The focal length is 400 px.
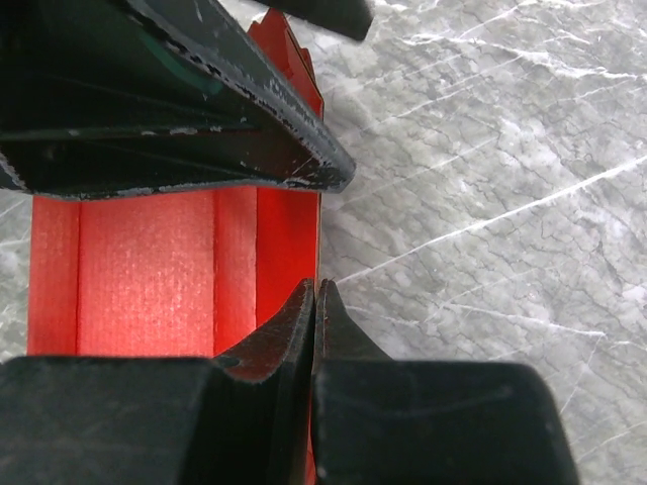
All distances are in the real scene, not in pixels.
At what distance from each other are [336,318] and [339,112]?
6.05 inches

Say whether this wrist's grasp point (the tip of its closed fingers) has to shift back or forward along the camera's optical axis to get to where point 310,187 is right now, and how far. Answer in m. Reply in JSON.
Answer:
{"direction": "back", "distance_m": 0.031}

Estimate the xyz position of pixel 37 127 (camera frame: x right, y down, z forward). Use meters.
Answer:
(-0.058, -0.022, 0.078)

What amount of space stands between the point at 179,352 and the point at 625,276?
0.838 ft

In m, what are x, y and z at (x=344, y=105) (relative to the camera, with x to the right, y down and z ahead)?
(0.008, -0.076, 0.225)

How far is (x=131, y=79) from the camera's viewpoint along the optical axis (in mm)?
80

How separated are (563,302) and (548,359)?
3.3 centimetres

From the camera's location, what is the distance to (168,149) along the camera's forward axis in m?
0.103

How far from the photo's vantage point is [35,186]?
0.301 feet

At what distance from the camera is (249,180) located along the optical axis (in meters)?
0.114

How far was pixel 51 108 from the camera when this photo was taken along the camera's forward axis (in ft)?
0.260

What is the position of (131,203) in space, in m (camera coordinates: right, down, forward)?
(-0.110, -0.020, 0.218)

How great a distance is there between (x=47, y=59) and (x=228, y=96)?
0.035 meters

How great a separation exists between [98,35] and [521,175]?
21.3cm

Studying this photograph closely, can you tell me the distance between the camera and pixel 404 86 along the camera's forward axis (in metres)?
0.224

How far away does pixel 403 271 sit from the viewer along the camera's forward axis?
22.6 cm

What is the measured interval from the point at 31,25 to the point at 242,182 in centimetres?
5.6

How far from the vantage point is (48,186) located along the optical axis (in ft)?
0.310

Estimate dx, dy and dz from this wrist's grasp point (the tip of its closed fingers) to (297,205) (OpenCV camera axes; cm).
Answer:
(-0.9, -3.3, 2.1)

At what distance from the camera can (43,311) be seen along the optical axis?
8.45 inches

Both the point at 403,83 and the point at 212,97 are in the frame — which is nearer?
the point at 212,97

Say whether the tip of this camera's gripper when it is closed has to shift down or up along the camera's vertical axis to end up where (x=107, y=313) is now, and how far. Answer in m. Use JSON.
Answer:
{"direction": "down", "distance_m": 0.022}

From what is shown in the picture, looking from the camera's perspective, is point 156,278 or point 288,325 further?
point 156,278

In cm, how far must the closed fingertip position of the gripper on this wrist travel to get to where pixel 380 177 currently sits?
9.9

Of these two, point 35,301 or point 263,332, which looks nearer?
point 263,332
